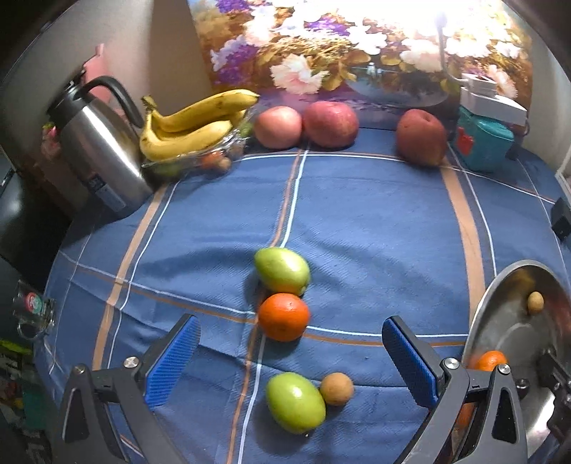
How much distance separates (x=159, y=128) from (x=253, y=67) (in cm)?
18.3

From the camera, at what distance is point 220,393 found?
0.519 ft

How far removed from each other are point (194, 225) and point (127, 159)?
0.185m

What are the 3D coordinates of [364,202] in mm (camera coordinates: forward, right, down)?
(226, 82, -53)

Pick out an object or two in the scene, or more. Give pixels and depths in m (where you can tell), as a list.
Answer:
- small brown fruit (336, 388): 0.133 m
- kettle (100, 157)
- teal box (484, 143)
- orange (284, 317): 0.154 m
- green fruit (282, 270): 0.174 m

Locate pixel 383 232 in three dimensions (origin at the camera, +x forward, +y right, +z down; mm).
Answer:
(203, 93, -19)

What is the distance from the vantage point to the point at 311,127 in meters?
0.265

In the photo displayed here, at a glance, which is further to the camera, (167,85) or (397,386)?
(167,85)

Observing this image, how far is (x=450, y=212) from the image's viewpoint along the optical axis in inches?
7.74

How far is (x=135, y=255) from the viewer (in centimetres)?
25.7

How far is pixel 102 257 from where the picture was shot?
0.906ft

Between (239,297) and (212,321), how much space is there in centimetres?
3.6

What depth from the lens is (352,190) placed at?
23.7 centimetres

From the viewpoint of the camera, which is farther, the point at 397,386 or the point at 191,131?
the point at 191,131

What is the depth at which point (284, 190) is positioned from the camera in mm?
257

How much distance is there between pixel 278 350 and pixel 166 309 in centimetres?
13.2

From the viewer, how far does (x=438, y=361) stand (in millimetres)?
64

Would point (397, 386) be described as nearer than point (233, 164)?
Yes
